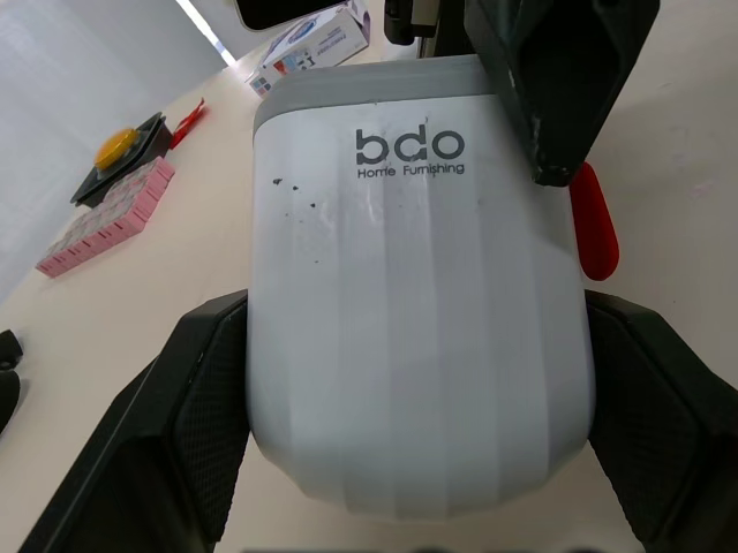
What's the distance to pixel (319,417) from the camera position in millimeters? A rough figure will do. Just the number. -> 69
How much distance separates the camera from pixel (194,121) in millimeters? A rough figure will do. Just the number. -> 579
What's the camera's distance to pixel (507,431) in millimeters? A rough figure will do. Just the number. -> 68
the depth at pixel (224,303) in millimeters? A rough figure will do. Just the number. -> 87
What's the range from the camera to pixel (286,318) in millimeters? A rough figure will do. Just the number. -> 74
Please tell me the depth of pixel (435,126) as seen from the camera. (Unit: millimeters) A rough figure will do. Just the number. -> 80
